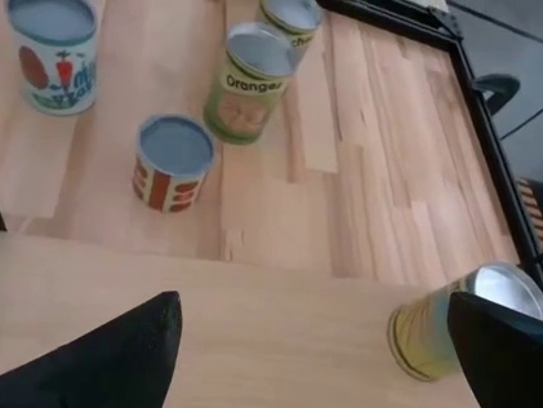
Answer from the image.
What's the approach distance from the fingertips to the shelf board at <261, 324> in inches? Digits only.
6.9

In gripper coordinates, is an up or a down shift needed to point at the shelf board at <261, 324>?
down

